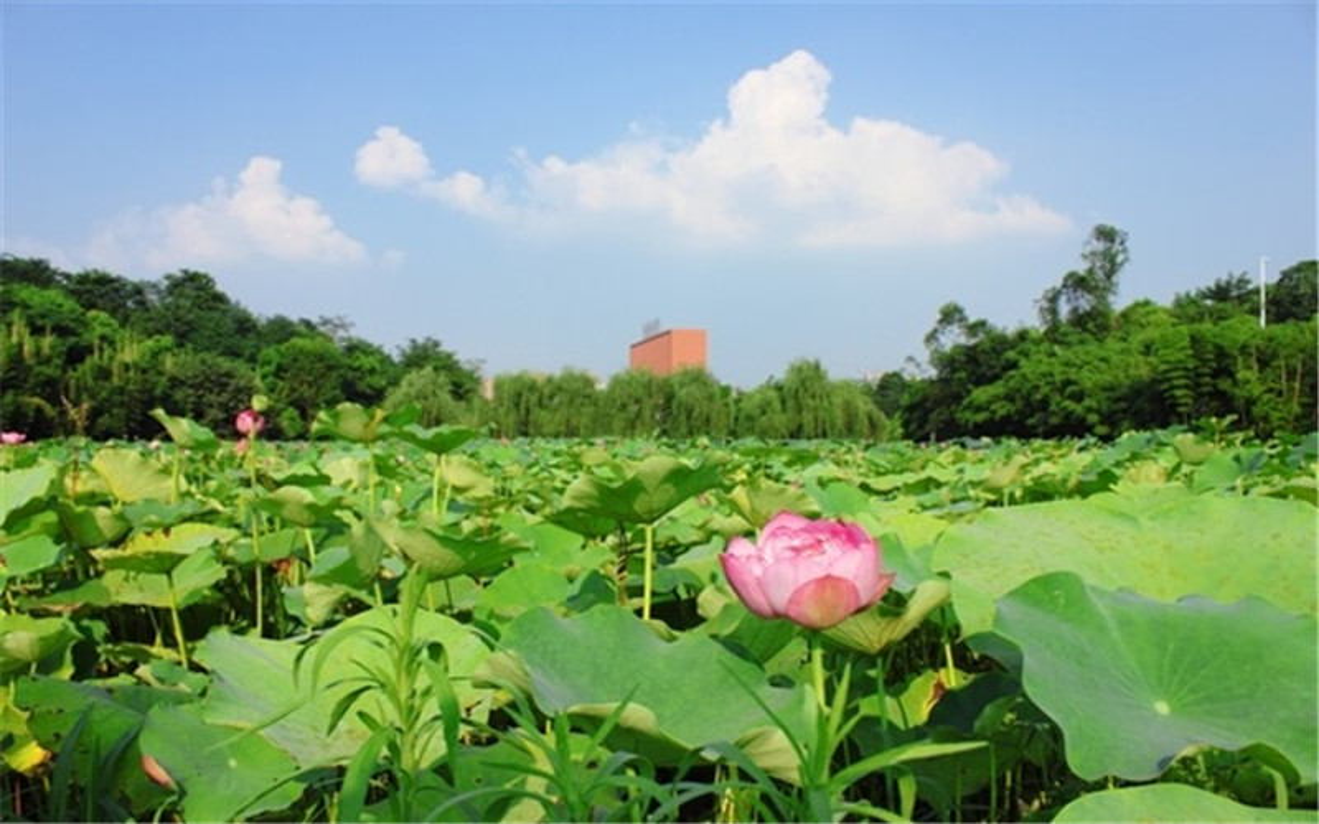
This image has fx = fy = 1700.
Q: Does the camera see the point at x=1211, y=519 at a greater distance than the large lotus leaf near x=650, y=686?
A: yes
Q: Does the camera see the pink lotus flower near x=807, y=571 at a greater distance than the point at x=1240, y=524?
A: no
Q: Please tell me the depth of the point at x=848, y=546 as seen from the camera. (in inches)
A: The point at x=848, y=546 sits 66.9 inches from the camera.
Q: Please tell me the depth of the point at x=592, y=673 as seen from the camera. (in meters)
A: The z-distance from the camera to the point at x=592, y=673 is 1.921 meters.
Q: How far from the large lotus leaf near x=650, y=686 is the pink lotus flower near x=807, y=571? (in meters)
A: The straight-line distance between the pink lotus flower near x=807, y=571 and the large lotus leaf near x=650, y=686 is 0.294 meters.
